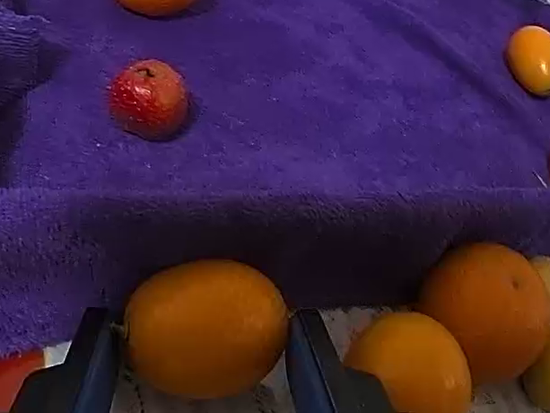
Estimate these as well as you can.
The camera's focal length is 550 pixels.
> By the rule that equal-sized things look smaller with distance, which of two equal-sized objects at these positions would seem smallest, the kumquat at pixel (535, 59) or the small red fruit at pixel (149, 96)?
the kumquat
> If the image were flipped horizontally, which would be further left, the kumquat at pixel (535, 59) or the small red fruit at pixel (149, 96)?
the kumquat
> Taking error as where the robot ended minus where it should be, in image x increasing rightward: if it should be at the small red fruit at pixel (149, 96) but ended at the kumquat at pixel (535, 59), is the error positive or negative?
positive
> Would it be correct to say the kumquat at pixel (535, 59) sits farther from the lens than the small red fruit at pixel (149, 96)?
yes
